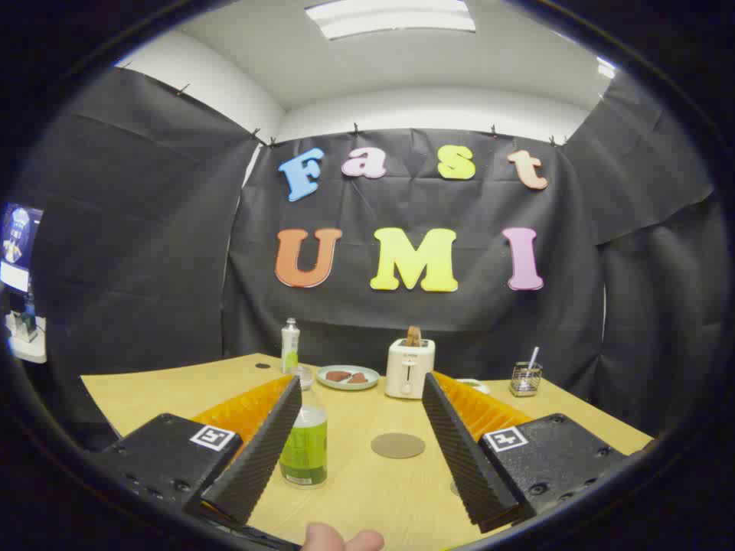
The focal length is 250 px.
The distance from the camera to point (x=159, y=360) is 66.5 cm.
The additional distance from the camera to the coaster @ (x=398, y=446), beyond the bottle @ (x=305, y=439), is 13.0 cm.
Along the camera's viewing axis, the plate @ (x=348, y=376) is 72.0 cm out.
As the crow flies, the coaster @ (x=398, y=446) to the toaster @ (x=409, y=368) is 27.2 cm.
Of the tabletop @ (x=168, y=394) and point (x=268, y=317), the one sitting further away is point (x=268, y=317).
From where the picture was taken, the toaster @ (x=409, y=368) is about 58.3 cm away.
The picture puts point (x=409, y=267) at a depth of 96.4 cm.
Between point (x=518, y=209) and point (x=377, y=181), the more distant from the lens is point (x=377, y=181).
